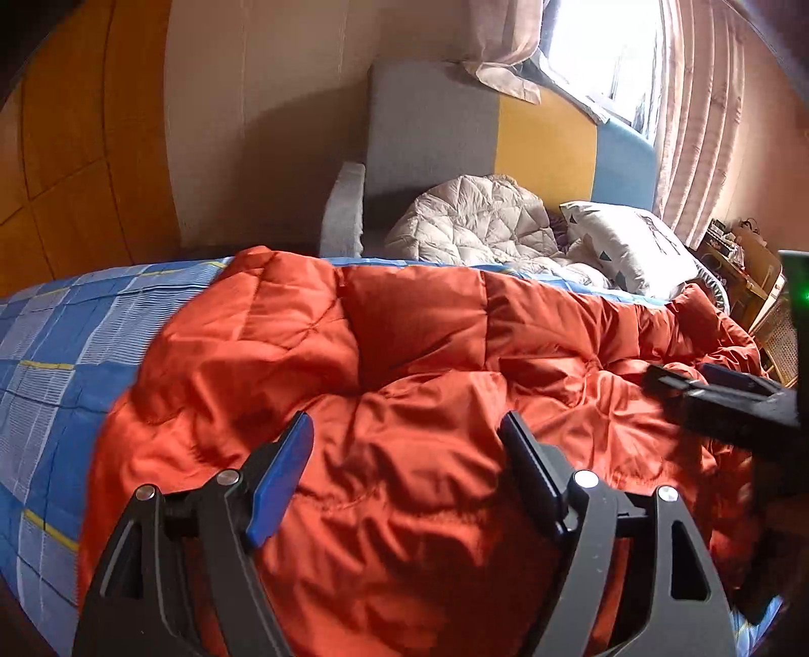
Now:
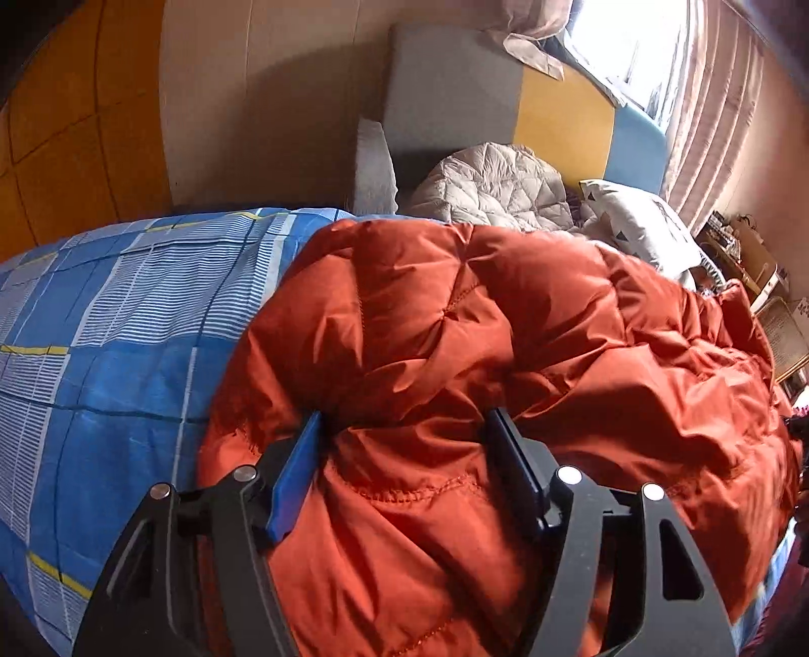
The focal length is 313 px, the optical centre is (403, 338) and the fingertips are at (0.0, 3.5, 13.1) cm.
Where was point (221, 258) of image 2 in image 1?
[188, 300]
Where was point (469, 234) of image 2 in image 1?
[348, 272]
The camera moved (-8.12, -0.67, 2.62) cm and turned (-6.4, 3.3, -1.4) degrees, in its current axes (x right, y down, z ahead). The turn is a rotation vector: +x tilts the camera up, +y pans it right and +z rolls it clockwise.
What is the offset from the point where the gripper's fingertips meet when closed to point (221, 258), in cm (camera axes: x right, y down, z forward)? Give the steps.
In image 1: (188, 300)
Lens distortion: too large to triangulate
Depth ≈ 20.7 cm
Right of the camera ≈ -14.1 cm
Down from the camera ≈ -6.2 cm
From the fingertips = (right, down, depth) - fingertips = (-14.1, -6.2, 20.7) - (0.0, 3.5, 13.1) = (-14.1, -9.7, 7.6) cm
Between the fingers? no
